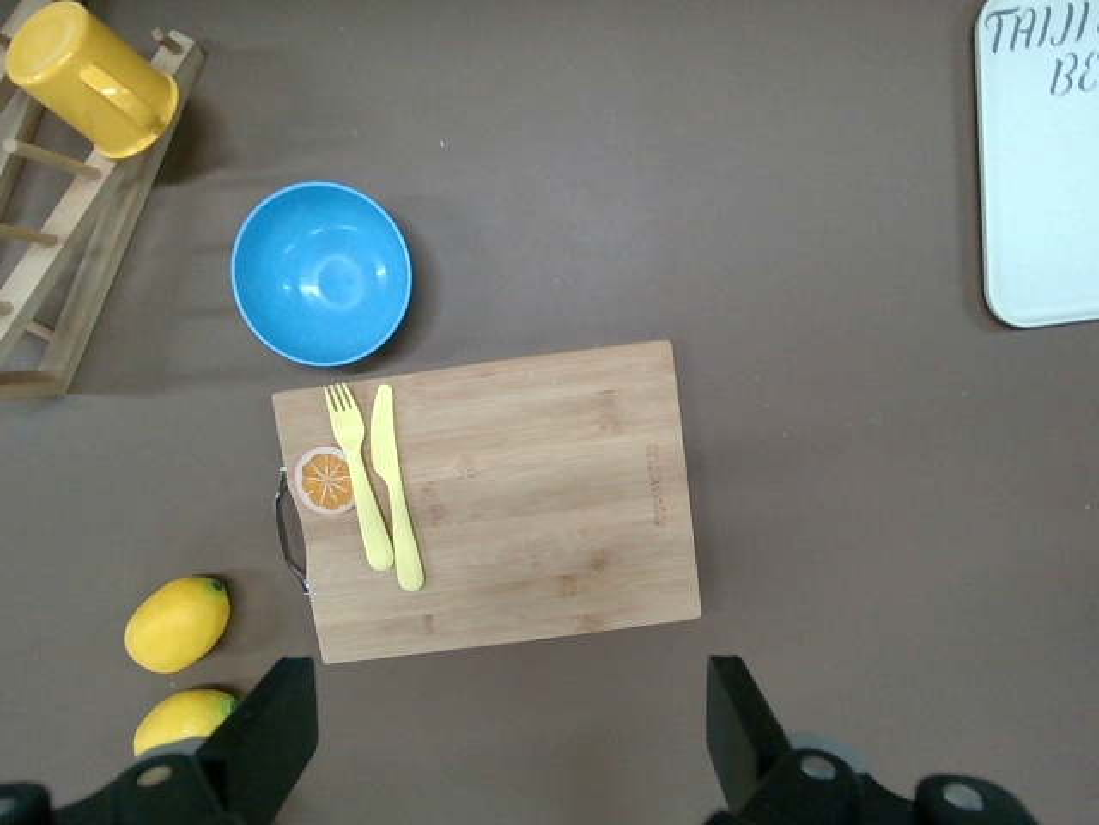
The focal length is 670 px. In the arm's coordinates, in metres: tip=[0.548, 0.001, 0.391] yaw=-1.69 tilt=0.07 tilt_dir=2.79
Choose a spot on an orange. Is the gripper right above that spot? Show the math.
Orange: at (321, 476)
Going straight down, the gripper lands at: (549, 423)
Error right in the picture ≈ -0.188 m
Error up in the picture ≈ -0.040 m
Picture right, in the arm's axes = (cos(yaw), sin(yaw)) = (cos(-1.69), sin(-1.69)) = (-0.119, -0.993)
Picture up, in the arm's axes = (-sin(yaw), cos(yaw)) = (0.993, -0.119)
Move = error right × picture right + error up × picture up = -0.188 × (-0.119, -0.993) + (-0.040) × (0.993, -0.119) = (-0.017, 0.191) m
Target = tip + move = (0.548, 0.001) + (-0.017, 0.191) = (0.531, 0.192) m
Distance to move = √((-0.017)² + 0.191²) = 0.192 m
Lined up (within 0.02 m)? 0.192 ≥ 0.02, so no
